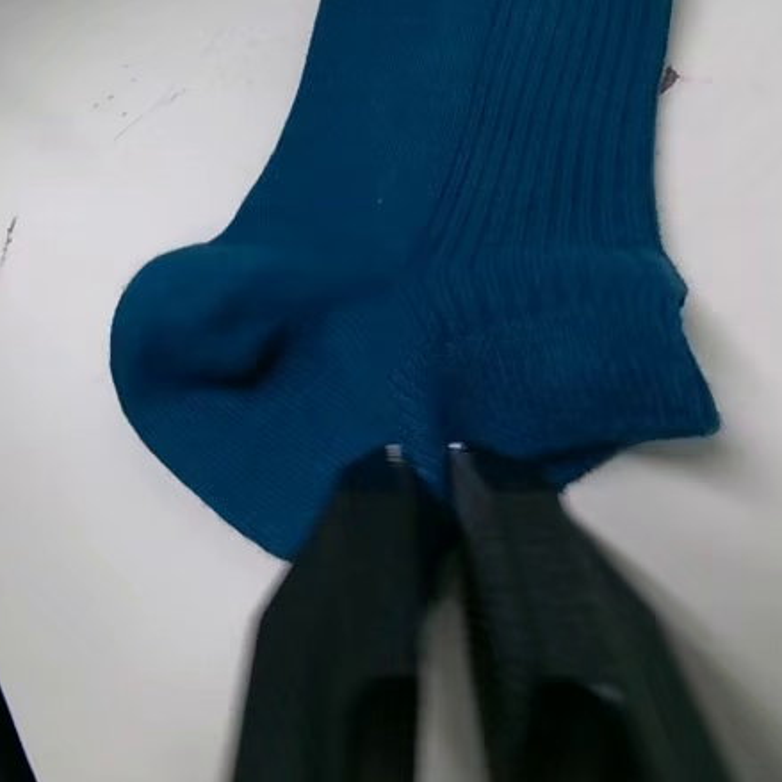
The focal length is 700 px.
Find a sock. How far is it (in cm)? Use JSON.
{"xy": [439, 271], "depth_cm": 12.0}
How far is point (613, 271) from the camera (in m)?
0.108
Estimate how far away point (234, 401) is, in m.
0.123
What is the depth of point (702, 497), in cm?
9.4
